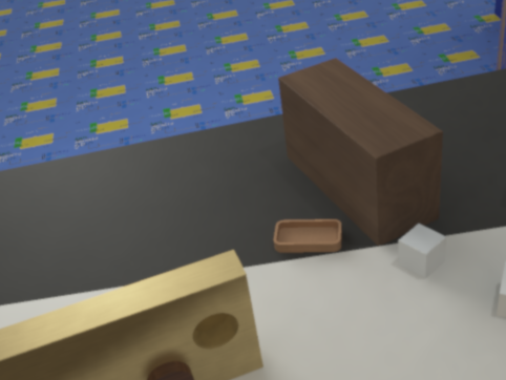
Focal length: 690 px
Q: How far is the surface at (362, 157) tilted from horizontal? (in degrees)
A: Approx. 90 deg
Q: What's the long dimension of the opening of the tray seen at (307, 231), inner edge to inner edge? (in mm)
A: Approx. 62 millimeters
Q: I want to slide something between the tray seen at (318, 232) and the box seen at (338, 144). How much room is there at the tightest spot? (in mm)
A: Approx. 17 millimeters
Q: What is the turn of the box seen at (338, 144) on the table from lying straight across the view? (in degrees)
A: Approx. 64 deg
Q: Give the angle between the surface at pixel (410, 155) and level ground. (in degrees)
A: Approx. 90 deg
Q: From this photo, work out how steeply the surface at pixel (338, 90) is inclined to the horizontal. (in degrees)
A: Approx. 0 deg
